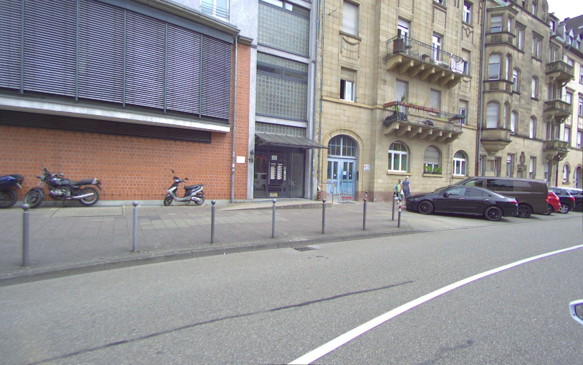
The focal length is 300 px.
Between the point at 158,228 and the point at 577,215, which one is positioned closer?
the point at 158,228

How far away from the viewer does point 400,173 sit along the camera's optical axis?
61.8ft

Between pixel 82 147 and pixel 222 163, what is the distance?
515 cm

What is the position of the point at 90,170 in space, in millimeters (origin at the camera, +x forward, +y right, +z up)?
(10978, -7468, 490)

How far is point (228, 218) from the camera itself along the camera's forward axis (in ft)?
31.0

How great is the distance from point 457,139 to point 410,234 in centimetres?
1664

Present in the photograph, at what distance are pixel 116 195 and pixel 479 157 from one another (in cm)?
2582

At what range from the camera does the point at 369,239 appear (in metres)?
8.14

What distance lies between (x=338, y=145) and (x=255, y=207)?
359 inches

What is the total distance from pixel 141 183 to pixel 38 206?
3191 mm

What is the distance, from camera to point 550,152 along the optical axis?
2880 centimetres

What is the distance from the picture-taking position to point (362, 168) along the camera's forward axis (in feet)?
58.1

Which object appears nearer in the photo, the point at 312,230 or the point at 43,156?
the point at 312,230

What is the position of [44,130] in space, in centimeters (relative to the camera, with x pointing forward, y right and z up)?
(1026, -855, 180)

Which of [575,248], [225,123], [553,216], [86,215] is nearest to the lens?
[575,248]

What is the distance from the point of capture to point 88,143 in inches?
429

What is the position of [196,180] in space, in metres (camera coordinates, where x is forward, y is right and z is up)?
(12.89, -4.18, 0.17)

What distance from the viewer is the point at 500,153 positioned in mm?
25724

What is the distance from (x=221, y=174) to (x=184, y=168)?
1.61m

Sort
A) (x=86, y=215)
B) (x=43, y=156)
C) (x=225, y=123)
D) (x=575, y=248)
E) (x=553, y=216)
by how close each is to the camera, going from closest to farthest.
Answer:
(x=575, y=248) → (x=86, y=215) → (x=43, y=156) → (x=225, y=123) → (x=553, y=216)

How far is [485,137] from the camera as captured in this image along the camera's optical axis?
23.6m

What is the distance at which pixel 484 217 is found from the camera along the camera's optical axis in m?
13.5

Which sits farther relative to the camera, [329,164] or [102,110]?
[329,164]
